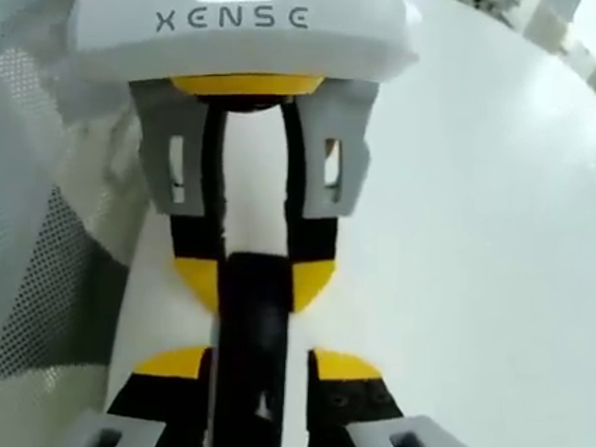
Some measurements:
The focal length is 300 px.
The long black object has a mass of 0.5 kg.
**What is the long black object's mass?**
0.5 kg

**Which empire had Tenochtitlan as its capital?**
The Aztec Empire

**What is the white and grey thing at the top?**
It is a robotic gripper with the word XENSE on it.

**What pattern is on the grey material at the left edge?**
Small mesh-like dots

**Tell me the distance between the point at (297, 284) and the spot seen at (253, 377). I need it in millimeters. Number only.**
56

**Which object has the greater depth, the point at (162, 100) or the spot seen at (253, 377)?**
spot seen at (253, 377)

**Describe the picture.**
A gripper labelled XENSE faces another pair of gripper fingers, with a long black object between them over a white surface.

